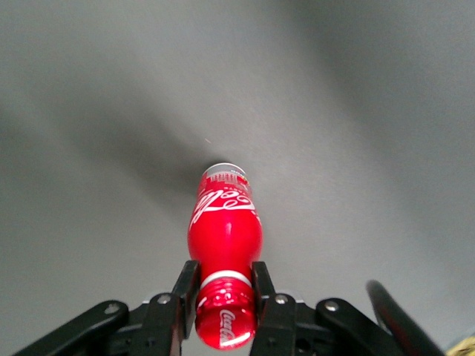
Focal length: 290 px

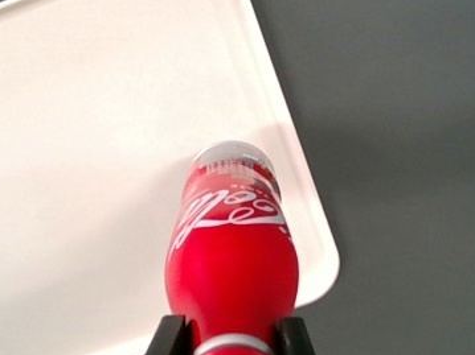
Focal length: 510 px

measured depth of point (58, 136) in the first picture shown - 11 in
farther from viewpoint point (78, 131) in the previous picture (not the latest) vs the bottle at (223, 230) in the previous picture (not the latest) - point (78, 131) in the previous picture (not the latest)
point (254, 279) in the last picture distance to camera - 6 in
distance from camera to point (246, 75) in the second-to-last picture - 11 in
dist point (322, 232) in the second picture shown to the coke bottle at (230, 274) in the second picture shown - 8 in
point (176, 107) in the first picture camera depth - 11 in
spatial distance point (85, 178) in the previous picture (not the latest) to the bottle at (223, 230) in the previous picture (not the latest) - 8 in
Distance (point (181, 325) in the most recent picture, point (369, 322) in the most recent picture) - 11 in
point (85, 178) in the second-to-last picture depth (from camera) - 11 in
